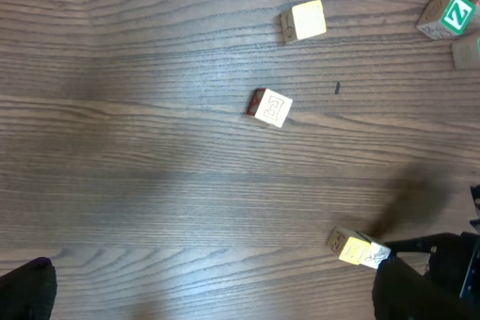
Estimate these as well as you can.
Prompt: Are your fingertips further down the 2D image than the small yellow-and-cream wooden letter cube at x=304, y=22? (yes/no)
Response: Yes

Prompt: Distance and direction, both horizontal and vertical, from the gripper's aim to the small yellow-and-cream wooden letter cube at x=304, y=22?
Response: Right: 8.8 cm, up: 6.9 cm

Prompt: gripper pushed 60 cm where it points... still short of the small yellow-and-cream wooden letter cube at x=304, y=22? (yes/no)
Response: No

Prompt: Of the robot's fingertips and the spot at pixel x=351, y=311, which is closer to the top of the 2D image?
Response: The robot's fingertips

